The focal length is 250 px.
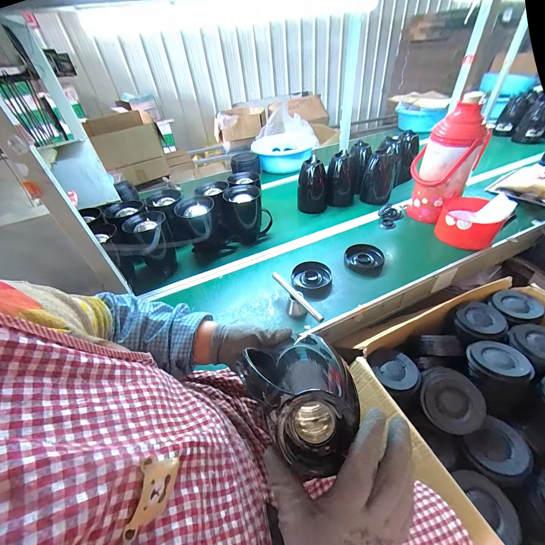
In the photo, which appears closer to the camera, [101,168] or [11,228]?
[11,228]

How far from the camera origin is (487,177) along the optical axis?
1210 mm

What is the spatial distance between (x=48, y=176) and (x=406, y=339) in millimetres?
954

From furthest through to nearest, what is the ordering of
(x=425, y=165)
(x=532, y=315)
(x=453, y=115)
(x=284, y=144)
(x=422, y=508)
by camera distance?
(x=284, y=144), (x=425, y=165), (x=453, y=115), (x=532, y=315), (x=422, y=508)

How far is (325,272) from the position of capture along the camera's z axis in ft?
2.554

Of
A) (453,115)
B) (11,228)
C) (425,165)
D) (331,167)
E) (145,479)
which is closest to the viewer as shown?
(145,479)

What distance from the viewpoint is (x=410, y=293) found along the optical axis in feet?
2.667

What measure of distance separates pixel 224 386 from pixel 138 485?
0.295 meters

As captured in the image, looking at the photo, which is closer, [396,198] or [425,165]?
[425,165]

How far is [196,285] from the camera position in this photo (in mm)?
826

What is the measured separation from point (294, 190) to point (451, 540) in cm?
129.2

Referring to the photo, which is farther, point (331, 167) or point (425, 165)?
point (331, 167)

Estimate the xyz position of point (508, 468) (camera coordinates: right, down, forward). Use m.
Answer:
(0.483, 0.401, 0.519)

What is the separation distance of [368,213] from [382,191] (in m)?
0.179

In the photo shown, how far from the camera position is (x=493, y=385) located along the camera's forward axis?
2.154ft

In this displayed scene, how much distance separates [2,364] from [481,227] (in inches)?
41.28

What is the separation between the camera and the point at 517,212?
0.957 m

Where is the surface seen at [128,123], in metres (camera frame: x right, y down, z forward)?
(-0.971, -1.011, 1.706)

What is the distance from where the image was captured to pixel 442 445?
22.44 inches

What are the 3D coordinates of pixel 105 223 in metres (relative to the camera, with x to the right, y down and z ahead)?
(-0.535, -0.158, 0.810)

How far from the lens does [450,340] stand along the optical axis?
0.644 metres

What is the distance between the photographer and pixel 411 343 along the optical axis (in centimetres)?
75.0

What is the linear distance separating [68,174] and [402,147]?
1.373 metres
